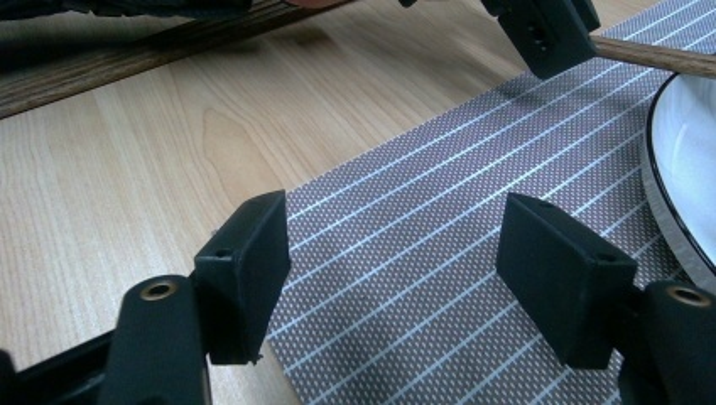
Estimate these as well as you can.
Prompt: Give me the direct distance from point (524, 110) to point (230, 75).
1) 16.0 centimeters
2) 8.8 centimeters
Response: 1

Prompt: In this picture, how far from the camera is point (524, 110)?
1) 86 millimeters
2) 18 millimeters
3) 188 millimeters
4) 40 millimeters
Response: 3

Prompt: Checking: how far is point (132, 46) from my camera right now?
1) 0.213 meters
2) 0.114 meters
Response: 1

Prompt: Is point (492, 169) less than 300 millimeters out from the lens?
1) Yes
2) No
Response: 1

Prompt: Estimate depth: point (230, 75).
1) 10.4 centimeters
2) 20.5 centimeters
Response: 2

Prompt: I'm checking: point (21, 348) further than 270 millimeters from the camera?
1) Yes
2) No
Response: 2

